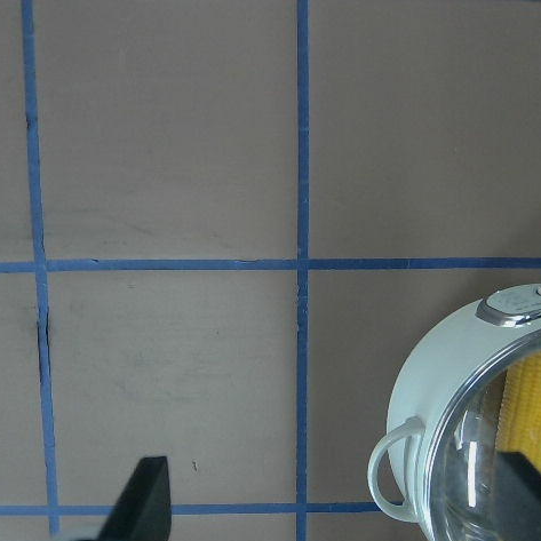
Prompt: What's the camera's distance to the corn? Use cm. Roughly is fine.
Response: about 41 cm

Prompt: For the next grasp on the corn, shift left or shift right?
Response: right

